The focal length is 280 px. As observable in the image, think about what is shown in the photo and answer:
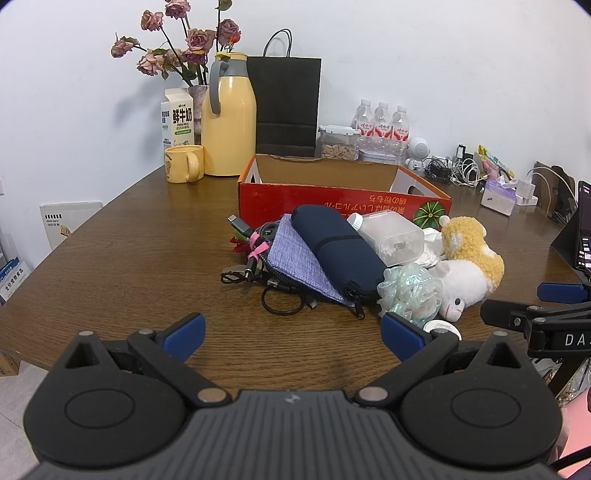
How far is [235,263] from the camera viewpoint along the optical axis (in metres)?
0.315

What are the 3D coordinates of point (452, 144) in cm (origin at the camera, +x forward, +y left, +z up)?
(85.0, -58.7, 37.8)

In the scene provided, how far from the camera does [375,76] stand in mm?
739

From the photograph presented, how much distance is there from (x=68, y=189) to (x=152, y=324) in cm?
106.3

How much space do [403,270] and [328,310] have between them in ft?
0.260

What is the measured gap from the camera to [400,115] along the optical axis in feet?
2.552

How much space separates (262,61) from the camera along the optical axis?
0.631 meters

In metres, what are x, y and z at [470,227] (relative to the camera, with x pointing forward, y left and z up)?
(0.277, -0.208, 0.023)

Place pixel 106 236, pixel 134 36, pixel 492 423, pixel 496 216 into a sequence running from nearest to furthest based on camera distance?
pixel 492 423
pixel 106 236
pixel 496 216
pixel 134 36

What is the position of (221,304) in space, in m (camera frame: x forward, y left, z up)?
(0.254, 0.069, -0.054)

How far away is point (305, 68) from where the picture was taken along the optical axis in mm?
633

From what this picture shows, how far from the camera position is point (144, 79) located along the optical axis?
2.281ft

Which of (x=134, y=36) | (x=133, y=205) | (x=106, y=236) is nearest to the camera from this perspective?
(x=106, y=236)

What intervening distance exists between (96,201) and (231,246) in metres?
0.900

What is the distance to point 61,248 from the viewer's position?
31.0 centimetres

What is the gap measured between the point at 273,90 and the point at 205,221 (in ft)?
1.563

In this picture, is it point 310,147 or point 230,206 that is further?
point 310,147

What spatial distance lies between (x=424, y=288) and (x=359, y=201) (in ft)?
0.603

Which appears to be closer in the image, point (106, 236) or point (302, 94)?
point (106, 236)

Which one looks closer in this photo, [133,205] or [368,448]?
[368,448]

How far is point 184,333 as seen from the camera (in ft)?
0.370

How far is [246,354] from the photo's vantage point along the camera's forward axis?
0.205 metres

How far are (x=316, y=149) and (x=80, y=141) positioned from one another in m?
0.884
